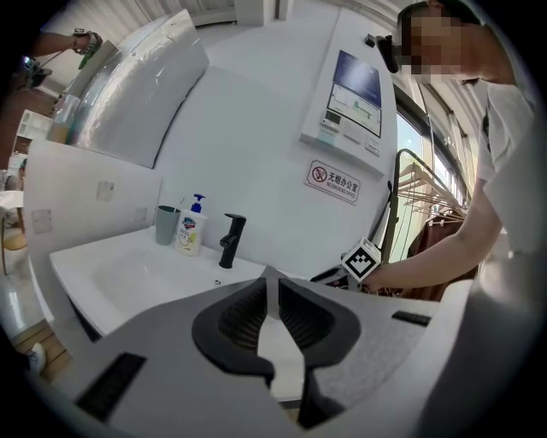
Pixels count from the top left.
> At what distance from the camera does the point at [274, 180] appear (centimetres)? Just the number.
50.3
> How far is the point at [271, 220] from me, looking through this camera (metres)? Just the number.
0.509
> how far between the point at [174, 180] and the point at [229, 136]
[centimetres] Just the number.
30.7
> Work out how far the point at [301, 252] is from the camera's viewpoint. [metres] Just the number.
0.522
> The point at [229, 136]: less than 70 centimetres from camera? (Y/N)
Y
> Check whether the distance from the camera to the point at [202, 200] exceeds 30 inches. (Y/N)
N
